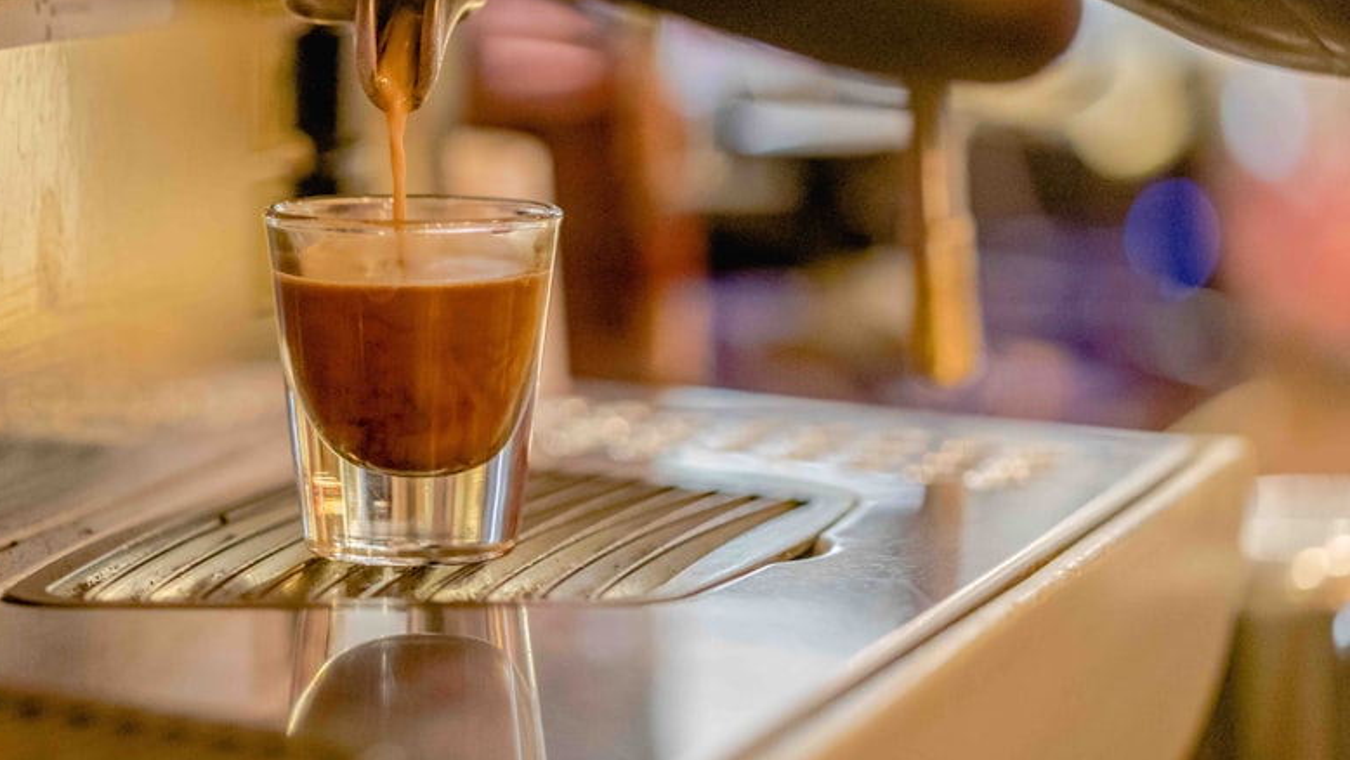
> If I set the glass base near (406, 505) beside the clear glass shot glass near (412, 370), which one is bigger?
clear glass shot glass
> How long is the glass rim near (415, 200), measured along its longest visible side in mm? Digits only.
49
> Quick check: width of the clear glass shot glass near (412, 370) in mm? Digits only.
41
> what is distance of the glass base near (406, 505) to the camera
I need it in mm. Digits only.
463
